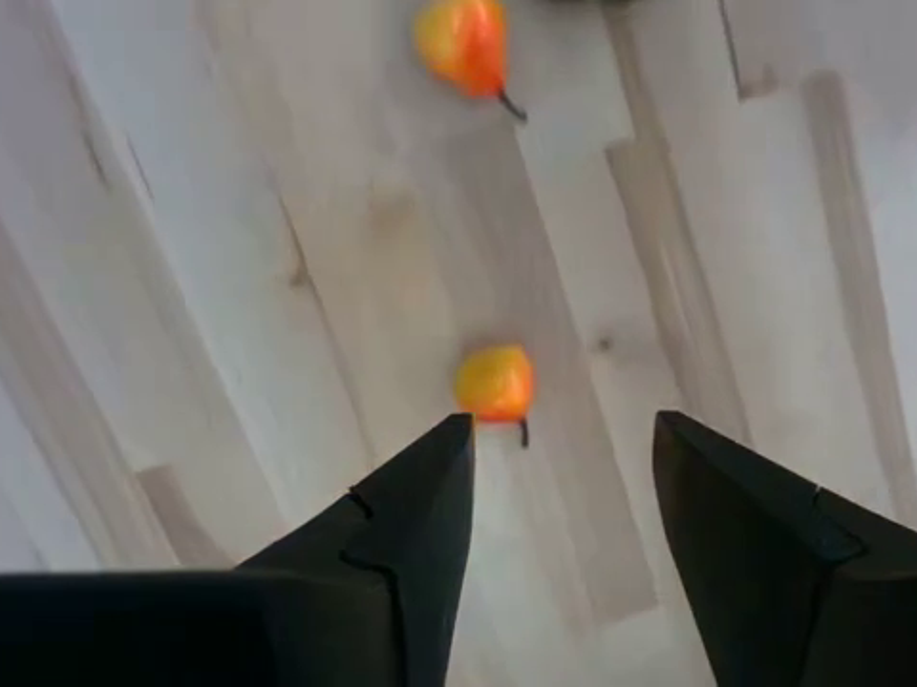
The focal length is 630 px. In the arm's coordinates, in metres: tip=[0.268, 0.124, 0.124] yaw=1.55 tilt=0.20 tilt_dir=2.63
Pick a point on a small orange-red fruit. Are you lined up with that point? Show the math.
Small orange-red fruit: pixel (495, 382)
Spot straight below the gripper: (514, 323)
Error right in the image: about -0.009 m
Error up in the image: about -0.017 m
Image right, in the arm's axes = (cos(yaw), sin(yaw)) = (cos(1.55), sin(1.55)) = (0.021, 1.000)
Image up, in the arm's axes = (-sin(yaw), cos(yaw)) = (-1.000, 0.021)
Move = error right * image right + error up * image up = -0.009 * (0.021, 1.000) + (-0.017) * (-1.000, 0.021) = (0.017, -0.009) m
Goal = tip + move = (0.268, 0.124) + (0.017, -0.009) = (0.285, 0.115) m
Length of the move = sqrt(0.017^2 + (-0.009)^2) = 0.019 m
Lined up (within 0.02 m)? 0.019 < 0.02, so yes
